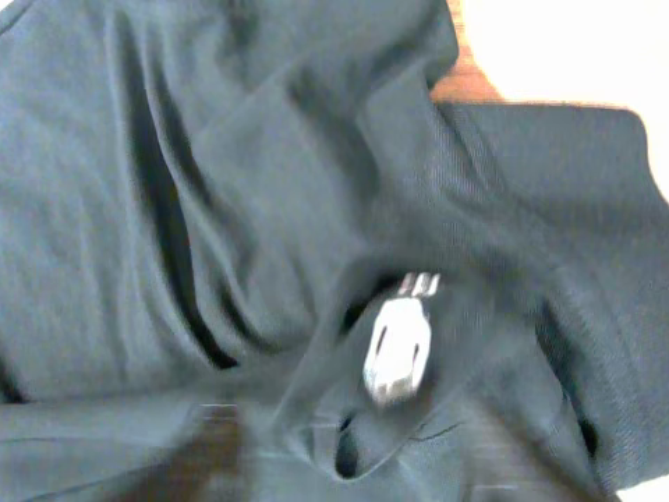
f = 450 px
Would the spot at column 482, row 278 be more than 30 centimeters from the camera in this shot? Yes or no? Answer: no
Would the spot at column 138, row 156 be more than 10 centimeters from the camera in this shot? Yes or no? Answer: yes
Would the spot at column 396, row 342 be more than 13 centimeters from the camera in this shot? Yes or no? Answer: yes
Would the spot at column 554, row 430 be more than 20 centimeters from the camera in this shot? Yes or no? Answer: no
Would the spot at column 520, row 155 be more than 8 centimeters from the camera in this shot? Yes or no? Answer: yes
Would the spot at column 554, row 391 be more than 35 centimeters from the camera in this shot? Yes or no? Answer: no
